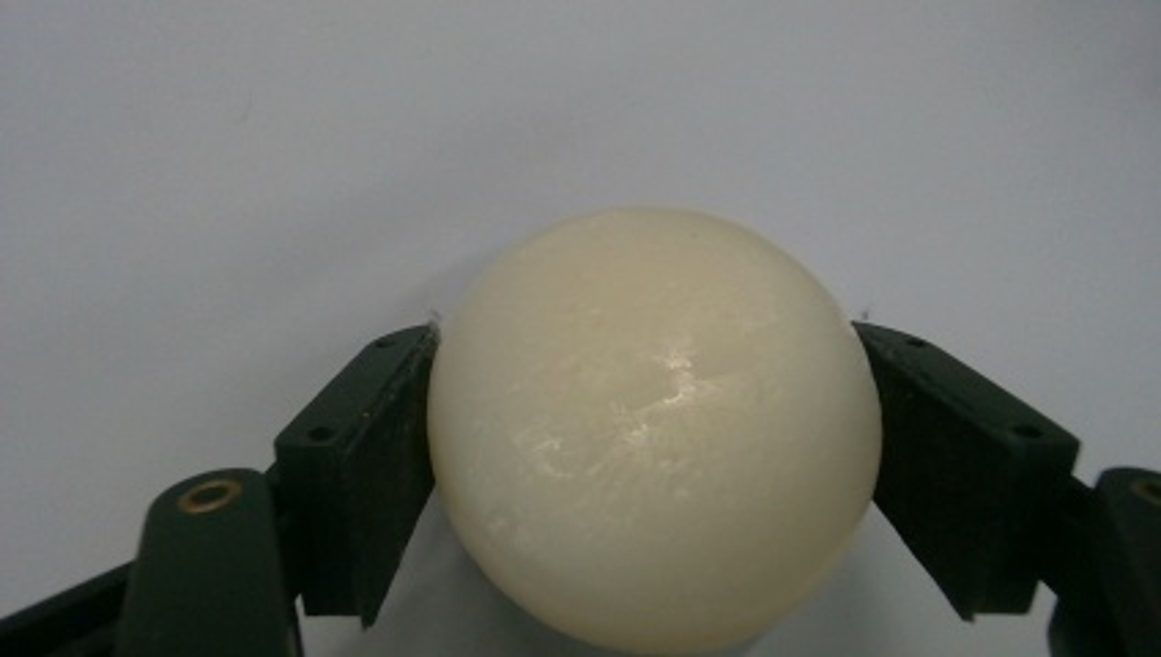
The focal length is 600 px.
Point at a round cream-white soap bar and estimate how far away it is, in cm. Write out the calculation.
Location: (655, 403)
Edges: (431, 431), (880, 431)
Apparent size = 880 - 431 = 449 px
Real size: about 5.8 cm
Depth = focal length * real size / apparent size = 600 * 5.8 / 449 = 7.8 cm
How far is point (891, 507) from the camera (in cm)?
8.7
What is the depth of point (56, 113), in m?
0.143
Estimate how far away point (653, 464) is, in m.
0.069
